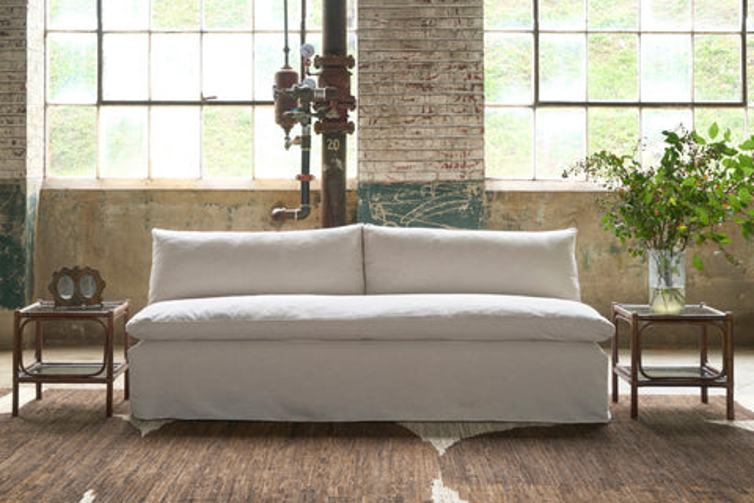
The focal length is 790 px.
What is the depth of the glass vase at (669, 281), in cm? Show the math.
Edges: (666, 250), (666, 314)
Physical size ≈ 28.5 cm
Apparent size = 314 − 250 = 64 px
Depth = focal length × physical size / apparent size = 790 × 28.5 / 64 = 351.8 cm
